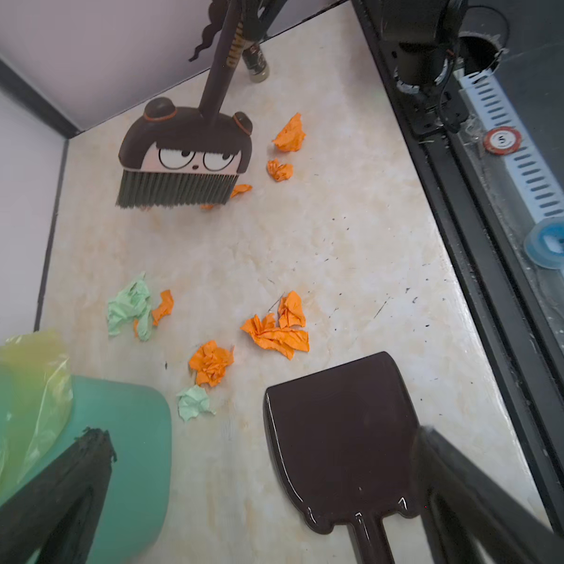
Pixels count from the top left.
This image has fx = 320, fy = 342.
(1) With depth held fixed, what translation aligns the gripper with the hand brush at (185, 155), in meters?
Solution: 0.069 meters to the left and 0.038 meters up should do it.
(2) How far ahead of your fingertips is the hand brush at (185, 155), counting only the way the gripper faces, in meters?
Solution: 0.291 meters in the pointing direction.
